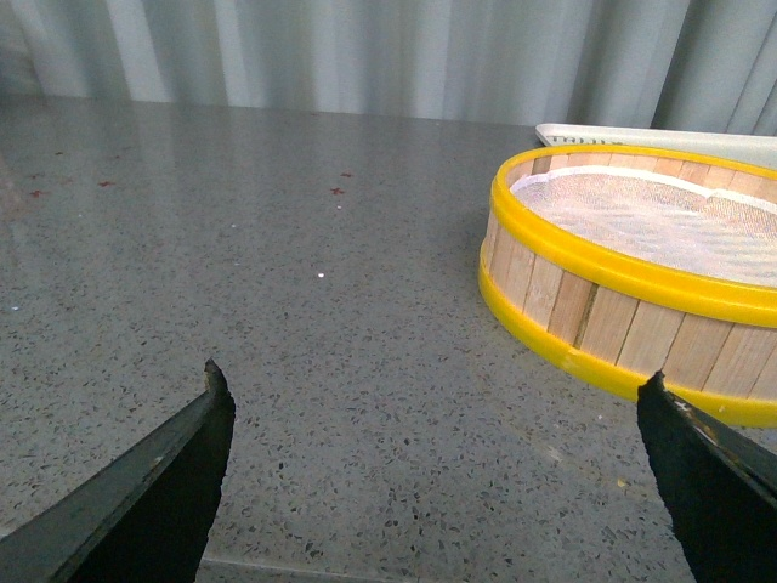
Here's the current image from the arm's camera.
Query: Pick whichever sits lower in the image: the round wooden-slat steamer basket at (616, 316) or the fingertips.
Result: The fingertips
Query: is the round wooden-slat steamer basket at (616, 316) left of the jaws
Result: No
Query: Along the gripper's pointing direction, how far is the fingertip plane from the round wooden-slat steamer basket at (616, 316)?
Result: About 0.107 meters
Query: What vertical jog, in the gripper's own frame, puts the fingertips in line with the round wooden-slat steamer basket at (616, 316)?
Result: Down by 0.046 meters
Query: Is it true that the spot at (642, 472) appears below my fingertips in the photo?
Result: Yes
